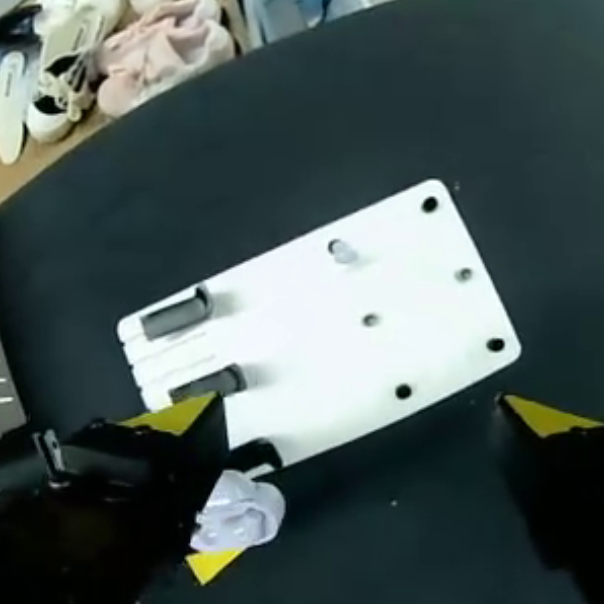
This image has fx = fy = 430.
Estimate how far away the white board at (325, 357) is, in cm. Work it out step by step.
True size ≈ 16.0 cm
Edges: (278, 248), (360, 436)
Size in the image = √((360 − 278)² + (436 − 248)²) = 205 px
Depth = focal length × true size / size in the image = 430 × 16.0 / 205 = 33.6 cm
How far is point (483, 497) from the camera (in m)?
0.302
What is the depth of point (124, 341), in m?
0.316
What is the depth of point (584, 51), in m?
0.381
